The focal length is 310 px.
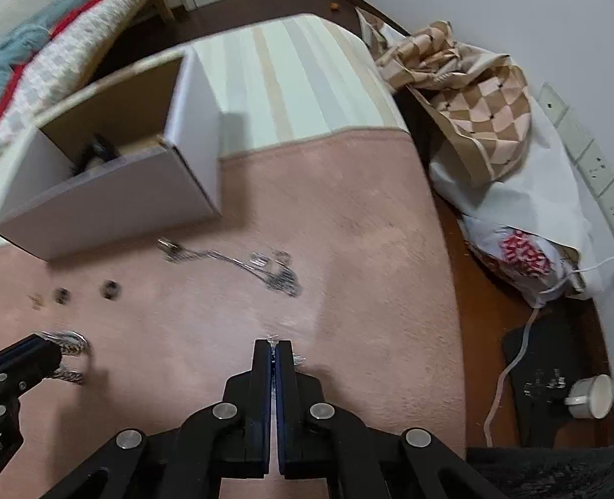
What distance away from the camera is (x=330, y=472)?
0.202 ft

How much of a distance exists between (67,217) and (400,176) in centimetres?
23.1

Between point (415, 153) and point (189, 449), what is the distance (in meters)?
0.230

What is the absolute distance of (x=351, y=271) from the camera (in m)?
0.176

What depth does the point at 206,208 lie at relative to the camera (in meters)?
0.191

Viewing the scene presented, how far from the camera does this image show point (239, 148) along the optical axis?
9.00 inches

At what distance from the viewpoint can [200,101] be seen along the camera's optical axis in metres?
0.193

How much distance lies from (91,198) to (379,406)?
20.6cm

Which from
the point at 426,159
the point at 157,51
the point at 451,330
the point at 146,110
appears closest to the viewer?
the point at 451,330

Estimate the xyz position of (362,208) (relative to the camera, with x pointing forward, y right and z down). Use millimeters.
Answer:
(193, 35, -26)

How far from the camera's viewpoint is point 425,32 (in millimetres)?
532

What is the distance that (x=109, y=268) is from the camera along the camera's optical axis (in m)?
0.194

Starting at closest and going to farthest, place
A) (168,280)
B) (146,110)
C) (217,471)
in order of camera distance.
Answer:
(217,471) → (168,280) → (146,110)

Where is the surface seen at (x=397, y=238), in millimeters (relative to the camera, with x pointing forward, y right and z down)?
(182, 55, -7)

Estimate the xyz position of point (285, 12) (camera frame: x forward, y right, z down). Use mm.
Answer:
(1340, -73, -1317)

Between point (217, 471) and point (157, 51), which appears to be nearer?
point (217, 471)

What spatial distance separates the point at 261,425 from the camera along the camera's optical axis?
0.072 m

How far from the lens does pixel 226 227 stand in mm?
197

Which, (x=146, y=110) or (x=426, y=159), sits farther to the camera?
(x=426, y=159)

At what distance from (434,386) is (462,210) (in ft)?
1.897

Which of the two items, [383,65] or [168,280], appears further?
[383,65]

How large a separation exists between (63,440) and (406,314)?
24.9 centimetres

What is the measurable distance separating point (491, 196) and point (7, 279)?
774 mm
